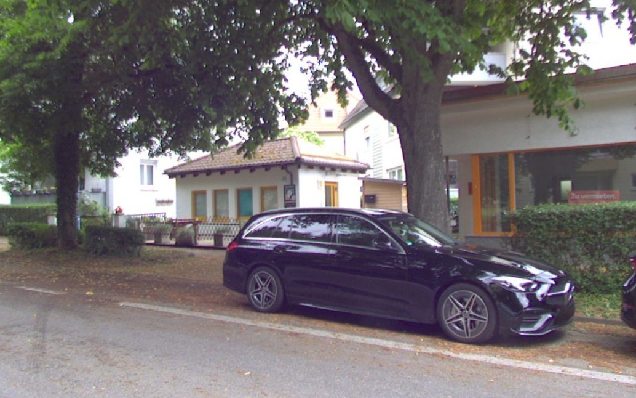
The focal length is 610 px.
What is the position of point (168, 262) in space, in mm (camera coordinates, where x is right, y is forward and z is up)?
(-3830, 15461, -1565)

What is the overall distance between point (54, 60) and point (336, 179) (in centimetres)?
1271

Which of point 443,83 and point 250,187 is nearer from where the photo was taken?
point 443,83

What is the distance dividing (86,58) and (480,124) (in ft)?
32.2

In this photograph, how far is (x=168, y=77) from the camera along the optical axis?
15.7 m

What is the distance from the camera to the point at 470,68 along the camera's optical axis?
1049 centimetres

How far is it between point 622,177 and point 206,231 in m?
14.0

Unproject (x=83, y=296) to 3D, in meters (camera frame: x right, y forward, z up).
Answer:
(-3.85, 9.82, -1.56)

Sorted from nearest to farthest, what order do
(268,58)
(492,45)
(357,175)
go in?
(492,45), (268,58), (357,175)

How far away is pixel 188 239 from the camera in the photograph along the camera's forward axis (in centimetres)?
1989

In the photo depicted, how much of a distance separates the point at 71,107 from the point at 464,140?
31.5 ft

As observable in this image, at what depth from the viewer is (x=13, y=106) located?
468 inches

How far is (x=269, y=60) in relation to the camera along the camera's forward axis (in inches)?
454

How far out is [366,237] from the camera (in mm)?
8824

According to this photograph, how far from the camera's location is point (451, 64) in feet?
33.2

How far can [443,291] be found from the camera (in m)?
7.00

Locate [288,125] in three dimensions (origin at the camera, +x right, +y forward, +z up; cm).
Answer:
(-83, 1668, 194)

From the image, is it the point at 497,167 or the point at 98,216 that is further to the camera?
the point at 98,216

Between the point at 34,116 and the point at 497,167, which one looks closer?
the point at 34,116

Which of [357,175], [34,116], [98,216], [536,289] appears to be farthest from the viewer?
[98,216]

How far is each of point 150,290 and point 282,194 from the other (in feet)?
35.9

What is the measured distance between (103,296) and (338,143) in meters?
40.5

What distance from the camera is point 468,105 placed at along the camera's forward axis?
14.9 meters
